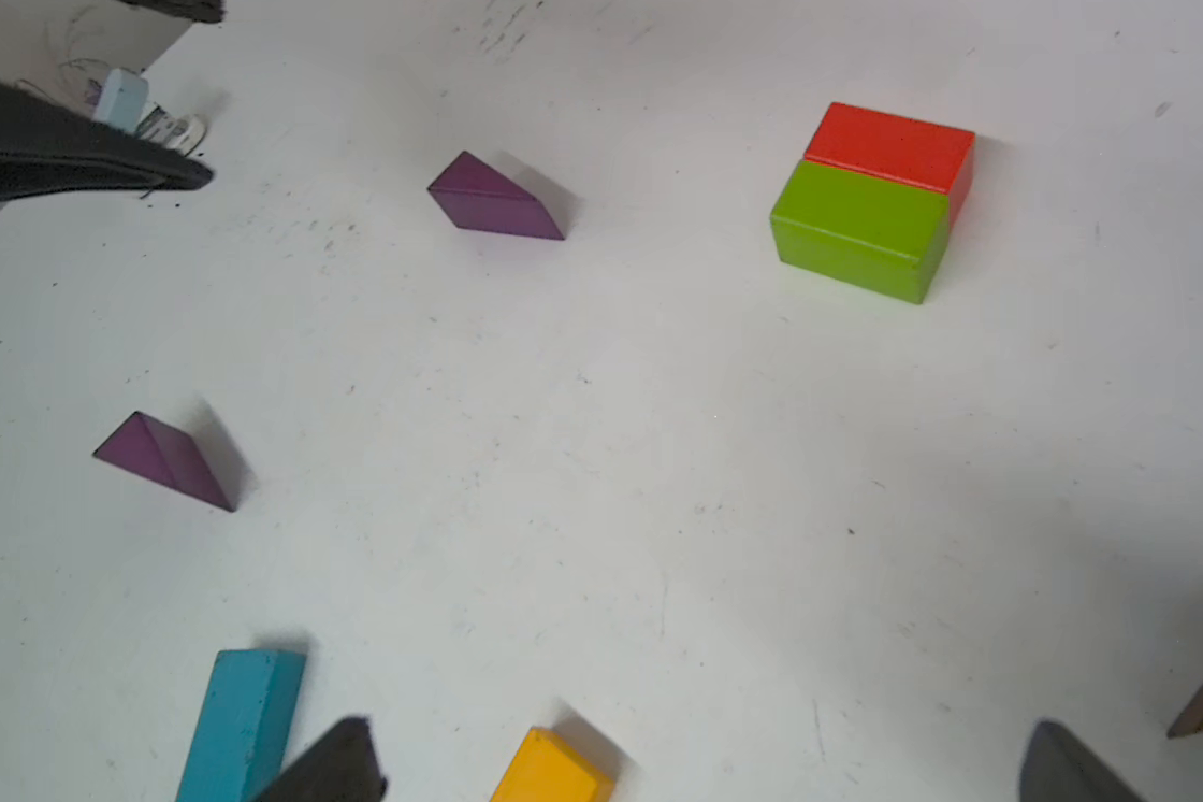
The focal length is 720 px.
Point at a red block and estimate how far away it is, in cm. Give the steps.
Location: (884, 146)
Edge pixels: (823, 120), (971, 177)
Apparent span = √((971 − 823)² + (177 − 120)²) = 159 px
Real span ≈ 6.1 cm
Distance from the camera = focal length × real span ÷ apparent span = 720 × 6.1 ÷ 159 = 27.6 cm
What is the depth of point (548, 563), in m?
0.27
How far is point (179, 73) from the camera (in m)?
0.52
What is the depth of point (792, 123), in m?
0.34
